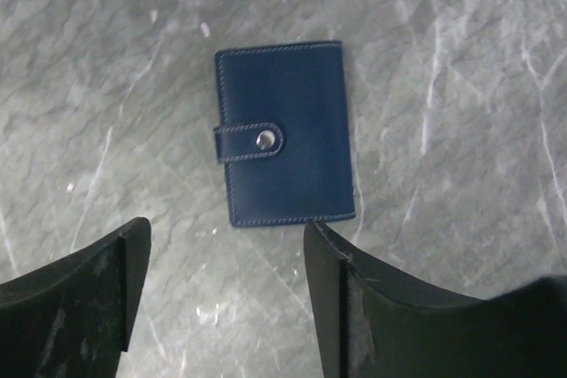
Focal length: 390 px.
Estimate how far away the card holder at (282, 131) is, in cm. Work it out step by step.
Actual size ~ 10.3 cm
Opposite edges: (274, 45), (289, 223)
Size in pixels = sqrt((289 - 274)**2 + (223 - 45)**2) = 179 px
Distance from the camera = focal length * actual size / size in pixels = 390 * 10.3 / 179 = 22.4 cm
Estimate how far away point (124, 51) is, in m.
0.233
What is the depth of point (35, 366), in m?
0.066
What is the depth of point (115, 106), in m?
0.237
